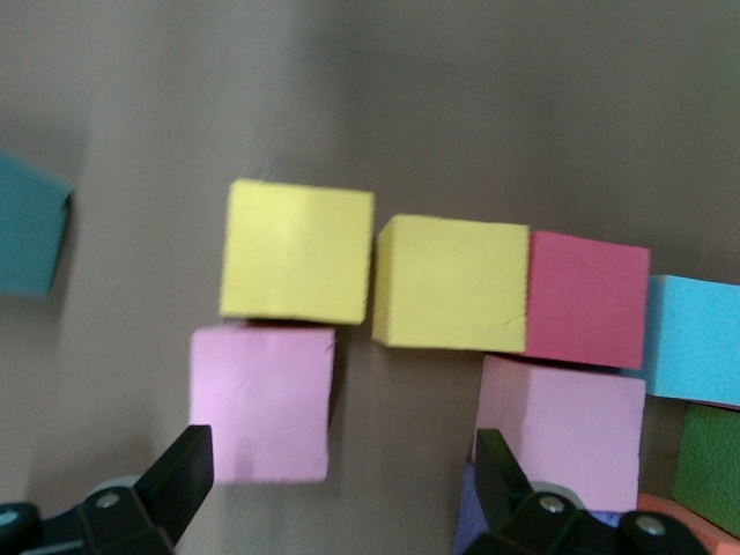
To pick up the pink block at pixel 260,380, how wide is it across? Tell me briefly.
Answer:
Looks like 5.6 cm.
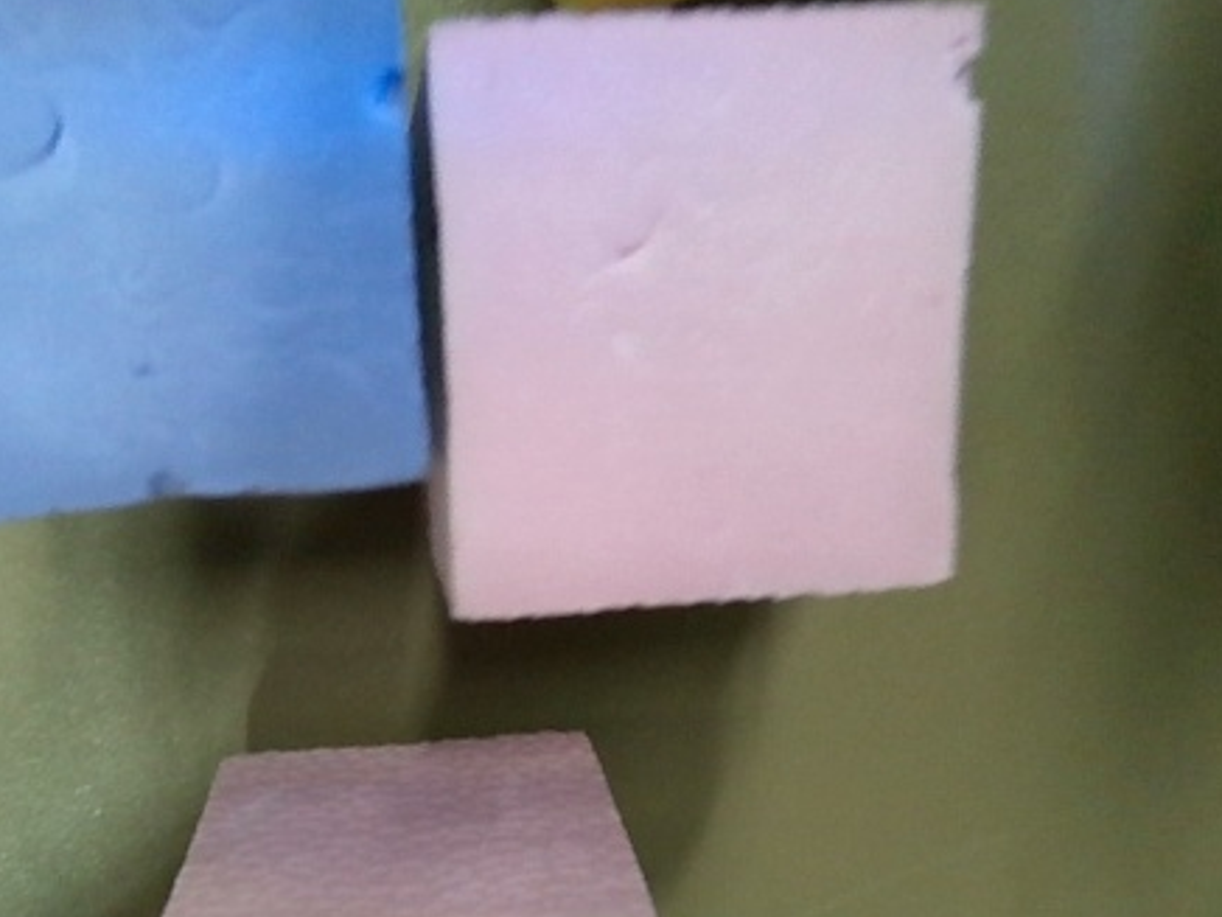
To pick up the pale pink block at pixel 710,211, how wide is it across? Tell me briefly.
Answer:
Looks like 5.8 cm.
